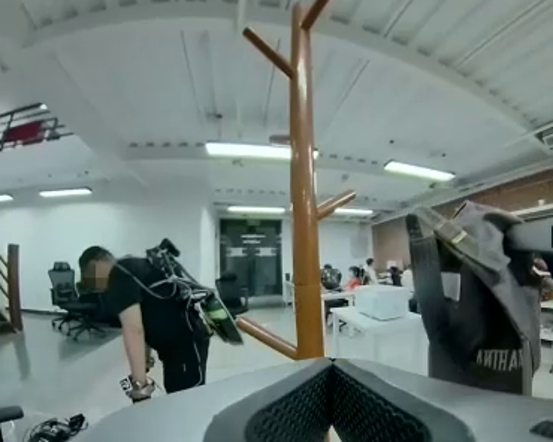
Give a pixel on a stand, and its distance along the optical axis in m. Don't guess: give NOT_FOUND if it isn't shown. <301, 169>, 0.27 m
